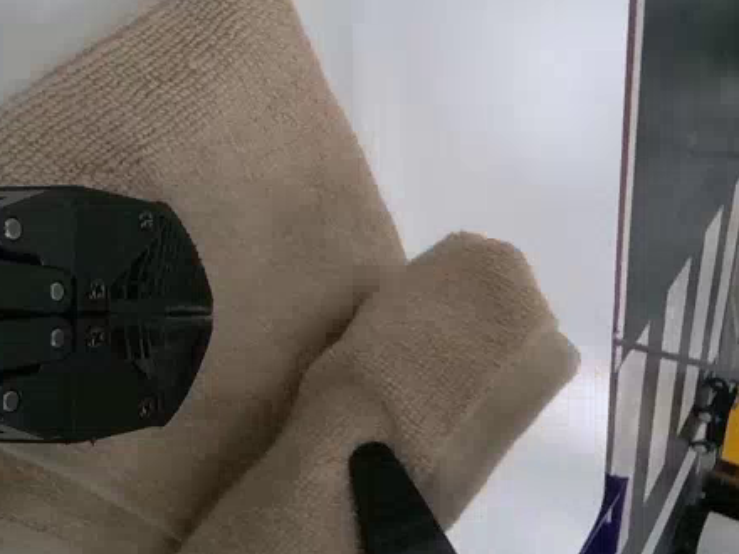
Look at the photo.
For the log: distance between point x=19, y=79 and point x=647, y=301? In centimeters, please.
Estimated: 420.9 cm.
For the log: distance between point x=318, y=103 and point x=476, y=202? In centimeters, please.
Estimated: 15.5 cm.
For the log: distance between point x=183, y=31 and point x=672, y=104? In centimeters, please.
Estimated: 379.9 cm.
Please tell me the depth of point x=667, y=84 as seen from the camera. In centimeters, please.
Depth: 333.2 cm.
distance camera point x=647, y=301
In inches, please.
Its depth is about 156.6 in.
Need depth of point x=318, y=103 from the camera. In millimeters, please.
Somewhere near 271 mm.
